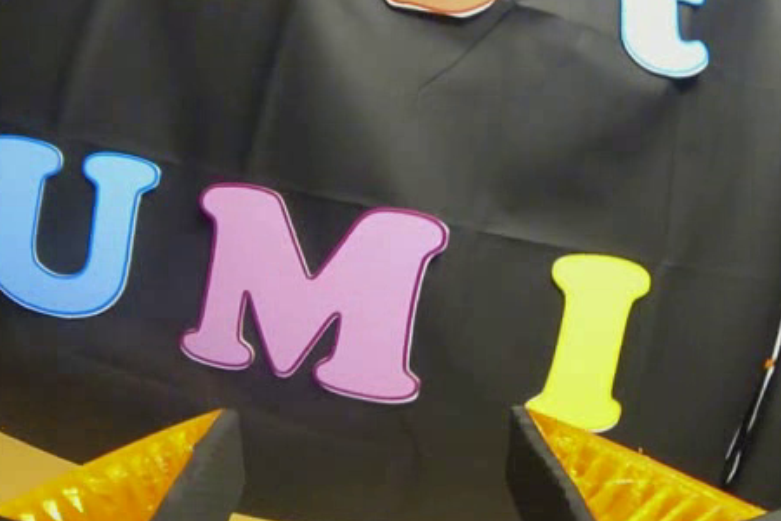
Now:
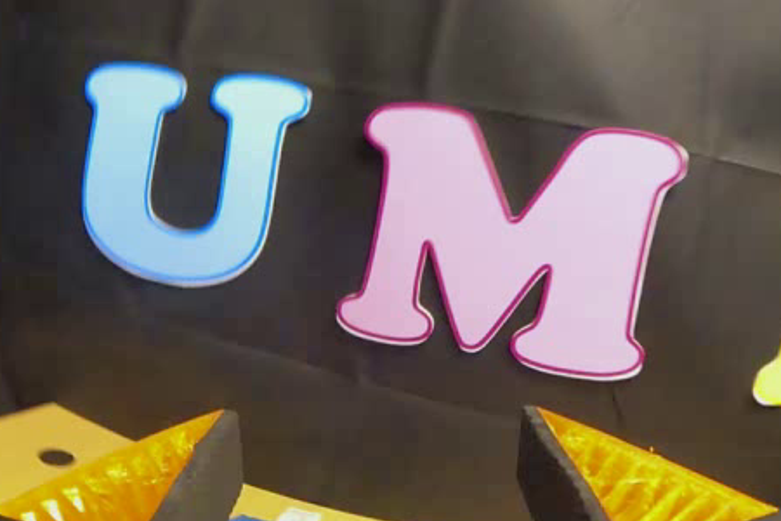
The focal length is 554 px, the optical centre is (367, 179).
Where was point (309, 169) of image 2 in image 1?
[158, 230]
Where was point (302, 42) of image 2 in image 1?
[155, 125]
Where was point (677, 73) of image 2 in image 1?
[454, 160]
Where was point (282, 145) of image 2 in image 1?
[137, 210]
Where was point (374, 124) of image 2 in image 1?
[206, 198]
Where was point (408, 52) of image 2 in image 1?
[236, 139]
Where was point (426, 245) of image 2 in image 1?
[245, 294]
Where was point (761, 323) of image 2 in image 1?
[525, 363]
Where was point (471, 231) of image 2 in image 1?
[279, 285]
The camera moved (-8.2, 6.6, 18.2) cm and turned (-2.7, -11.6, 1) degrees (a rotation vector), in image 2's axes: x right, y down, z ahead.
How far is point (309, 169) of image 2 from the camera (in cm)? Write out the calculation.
Match in image 1: (158, 230)
Lens distortion: too large to triangulate
Estimated depth ≈ 65.4 cm
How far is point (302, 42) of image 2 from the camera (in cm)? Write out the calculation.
Match in image 1: (155, 125)
Lens distortion: too large to triangulate
Estimated depth ≈ 67.4 cm
